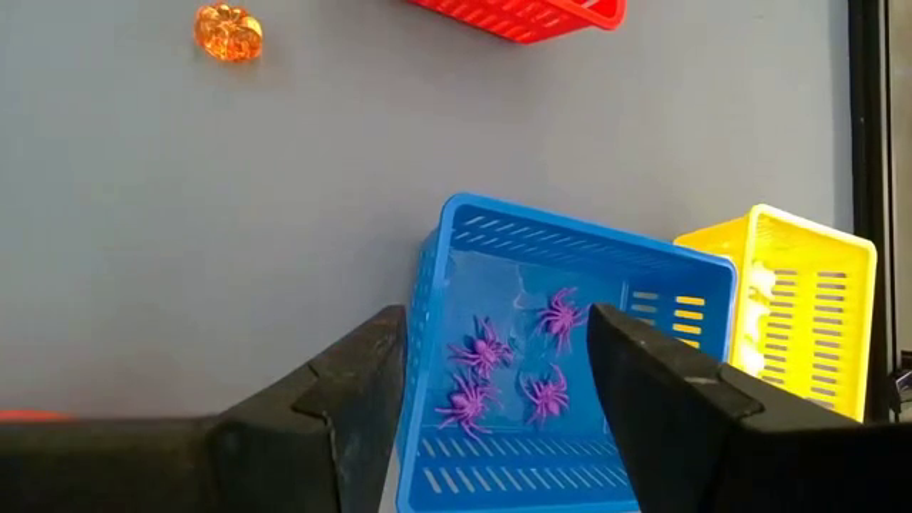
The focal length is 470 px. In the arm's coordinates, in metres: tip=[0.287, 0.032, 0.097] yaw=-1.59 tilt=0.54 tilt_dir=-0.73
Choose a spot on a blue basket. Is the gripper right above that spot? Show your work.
Blue basket: pixel (508, 251)
Spot straight below the gripper: (428, 317)
Gap right in the picture ≈ 0.056 m
Gap up in the picture ≈ 0.025 m
Picture right, in the arm's axes = (cos(yaw), sin(yaw)) = (cos(-1.59), sin(-1.59)) = (-0.019, -1.000)
Picture up, in the arm's axes = (-sin(yaw), cos(yaw)) = (1.000, -0.019)
Move = gap right · picture right + gap up · picture up = 0.056 · (-0.019, -1.000) + 0.025 · (1.000, -0.019) = (0.024, -0.056) m
Target = tip + move = (0.287, 0.032) + (0.024, -0.056) = (0.311, -0.024) m
Length of the move = √(0.024² + (-0.056)²) = 0.061 m
Lined up (within 0.02 m)? 0.061 ≥ 0.02, so no
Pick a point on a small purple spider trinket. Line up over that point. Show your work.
Small purple spider trinket: pixel (466, 399)
Spot straight below the gripper: (428, 317)
Gap right in the picture ≈ 0.037 m
Gap up in the picture ≈ -0.044 m
Picture right, in the arm's axes = (cos(yaw), sin(yaw)) = (cos(-1.59), sin(-1.59)) = (-0.019, -1.000)
Picture up, in the arm's axes = (-sin(yaw), cos(yaw)) = (1.000, -0.019)
Move = gap right · picture right + gap up · picture up = 0.037 · (-0.019, -1.000) + (-0.044) · (1.000, -0.019) = (-0.045, -0.036) m
Target = tip + move = (0.287, 0.032) + (-0.045, -0.036) = (0.242, -0.004) m
Length of the move = √((-0.045)² + (-0.036)²) = 0.058 m
Already lined up (within 0.02 m)? 0.058 ≥ 0.02, so no
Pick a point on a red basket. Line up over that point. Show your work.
Red basket: pixel (527, 22)
Spot straight below the gripper: (428, 317)
Gap right in the picture ≈ 0.056 m
Gap up in the picture ≈ 0.127 m
Picture right, in the arm's axes = (cos(yaw), sin(yaw)) = (cos(-1.59), sin(-1.59)) = (-0.019, -1.000)
Picture up, in the arm's axes = (-sin(yaw), cos(yaw)) = (1.000, -0.019)
Move = gap right · picture right + gap up · picture up = 0.056 · (-0.019, -1.000) + 0.127 · (1.000, -0.019) = (0.126, -0.058) m
Target = tip + move = (0.287, 0.032) + (0.126, -0.058) = (0.413, -0.026) m
Length of the move = √(0.126² + (-0.058)²) = 0.139 m
Already lined up (within 0.02 m)? 0.139 ≥ 0.02, so no
